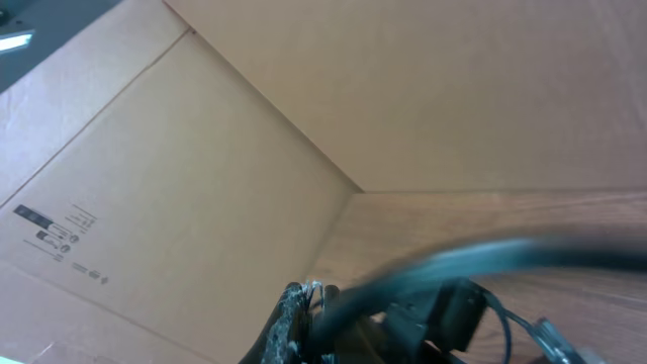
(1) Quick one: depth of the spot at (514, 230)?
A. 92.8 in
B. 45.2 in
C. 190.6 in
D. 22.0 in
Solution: D.
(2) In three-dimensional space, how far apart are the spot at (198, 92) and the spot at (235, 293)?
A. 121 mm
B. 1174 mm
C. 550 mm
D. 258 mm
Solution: C.
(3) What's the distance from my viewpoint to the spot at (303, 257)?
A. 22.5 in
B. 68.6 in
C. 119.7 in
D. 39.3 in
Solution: D.
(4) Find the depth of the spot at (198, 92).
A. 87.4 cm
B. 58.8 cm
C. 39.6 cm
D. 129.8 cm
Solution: A.
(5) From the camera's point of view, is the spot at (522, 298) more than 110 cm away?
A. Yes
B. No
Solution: B.
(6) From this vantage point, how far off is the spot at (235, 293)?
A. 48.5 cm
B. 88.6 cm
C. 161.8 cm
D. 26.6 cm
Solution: B.
